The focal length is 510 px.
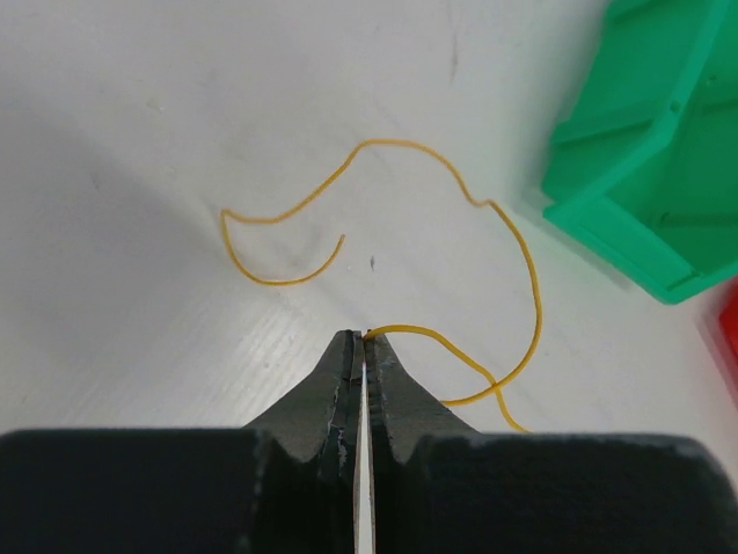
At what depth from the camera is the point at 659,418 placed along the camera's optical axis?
1.208 ft

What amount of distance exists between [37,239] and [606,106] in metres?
0.289

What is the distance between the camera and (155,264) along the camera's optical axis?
0.716ft

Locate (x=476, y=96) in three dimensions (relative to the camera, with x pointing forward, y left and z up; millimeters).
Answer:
(284, -61, 103)

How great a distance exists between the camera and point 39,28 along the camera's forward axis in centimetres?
19.7

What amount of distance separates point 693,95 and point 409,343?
27.6 cm

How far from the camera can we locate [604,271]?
13.32 inches

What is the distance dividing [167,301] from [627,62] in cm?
27.5

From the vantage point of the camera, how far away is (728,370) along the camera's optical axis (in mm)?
402

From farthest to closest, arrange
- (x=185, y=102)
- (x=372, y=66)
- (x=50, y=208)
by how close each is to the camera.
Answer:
(x=372, y=66)
(x=185, y=102)
(x=50, y=208)

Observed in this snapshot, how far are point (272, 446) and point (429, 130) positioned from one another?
260mm

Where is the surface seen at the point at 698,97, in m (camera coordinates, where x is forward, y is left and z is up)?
(0.347, -0.232, 0.127)

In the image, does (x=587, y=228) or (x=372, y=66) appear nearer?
(x=372, y=66)

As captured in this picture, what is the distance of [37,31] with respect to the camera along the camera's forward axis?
0.197 meters

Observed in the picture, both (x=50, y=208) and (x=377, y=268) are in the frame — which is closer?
(x=50, y=208)

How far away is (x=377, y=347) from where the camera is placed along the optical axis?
0.124m

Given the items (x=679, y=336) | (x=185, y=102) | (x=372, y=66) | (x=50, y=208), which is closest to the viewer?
(x=50, y=208)

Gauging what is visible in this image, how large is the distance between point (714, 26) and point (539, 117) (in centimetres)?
9.5

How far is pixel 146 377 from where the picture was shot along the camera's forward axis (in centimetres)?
21.9

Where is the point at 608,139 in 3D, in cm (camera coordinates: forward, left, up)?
(25.9, -12.5, 7.2)

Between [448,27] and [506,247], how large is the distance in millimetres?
129

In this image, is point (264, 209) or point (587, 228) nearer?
point (264, 209)

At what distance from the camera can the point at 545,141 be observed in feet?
0.998
